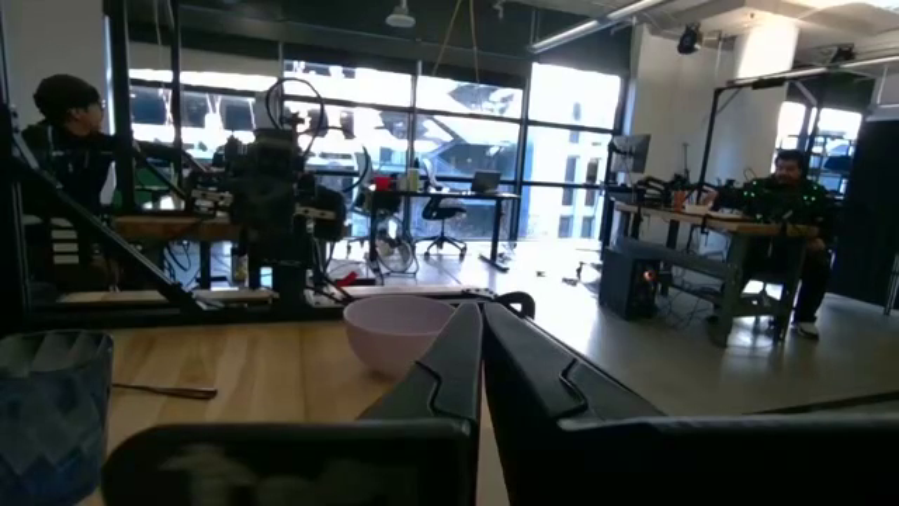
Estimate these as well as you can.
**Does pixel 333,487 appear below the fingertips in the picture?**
Yes

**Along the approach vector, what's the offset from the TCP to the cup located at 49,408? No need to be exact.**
158 millimetres

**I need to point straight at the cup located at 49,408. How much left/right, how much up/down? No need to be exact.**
Left 285 millimetres / down 156 millimetres

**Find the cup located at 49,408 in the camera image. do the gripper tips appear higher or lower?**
Higher

